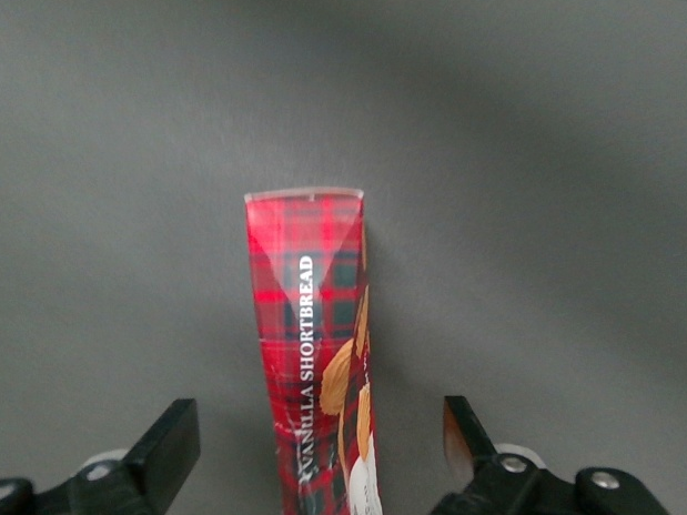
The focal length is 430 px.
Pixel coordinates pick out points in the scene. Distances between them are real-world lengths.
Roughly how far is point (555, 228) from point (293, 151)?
15.7 centimetres

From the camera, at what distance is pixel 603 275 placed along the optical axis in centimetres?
24.7

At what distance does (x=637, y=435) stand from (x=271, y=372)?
23.0 centimetres

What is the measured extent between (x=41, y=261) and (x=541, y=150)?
0.293 meters

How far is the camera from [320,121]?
24.7cm

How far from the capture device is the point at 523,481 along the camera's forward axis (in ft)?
0.315

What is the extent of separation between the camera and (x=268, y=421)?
246 millimetres

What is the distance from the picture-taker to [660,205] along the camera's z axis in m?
0.247

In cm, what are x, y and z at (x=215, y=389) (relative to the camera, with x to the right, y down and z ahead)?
(-7.3, 7.5, 24.5)

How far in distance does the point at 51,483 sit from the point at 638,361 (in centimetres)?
34.6

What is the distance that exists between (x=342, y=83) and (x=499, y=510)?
0.224m

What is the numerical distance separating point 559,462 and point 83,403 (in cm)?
27.7

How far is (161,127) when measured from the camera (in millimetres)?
246

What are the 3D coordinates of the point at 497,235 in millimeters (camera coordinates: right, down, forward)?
(89, -12, 246)

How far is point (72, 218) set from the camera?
246mm

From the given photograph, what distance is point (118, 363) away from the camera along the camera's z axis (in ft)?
0.805

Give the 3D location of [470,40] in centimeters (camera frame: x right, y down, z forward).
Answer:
(7.3, -12.5, 24.8)

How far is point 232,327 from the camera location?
24.6 centimetres
